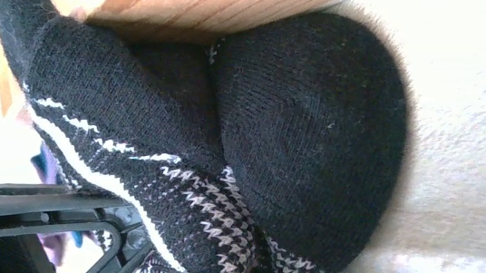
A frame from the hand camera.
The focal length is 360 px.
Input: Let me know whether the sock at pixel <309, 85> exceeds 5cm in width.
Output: No
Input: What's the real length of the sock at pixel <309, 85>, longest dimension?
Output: 5.4cm
